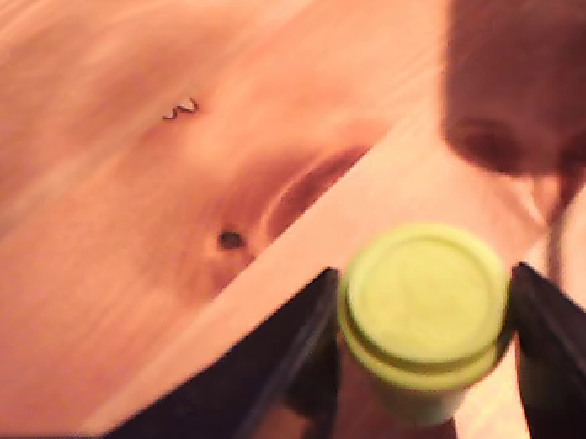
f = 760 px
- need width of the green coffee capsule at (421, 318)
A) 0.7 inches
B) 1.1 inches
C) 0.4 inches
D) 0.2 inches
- B)
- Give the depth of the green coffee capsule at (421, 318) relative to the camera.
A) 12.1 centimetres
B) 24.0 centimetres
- A)
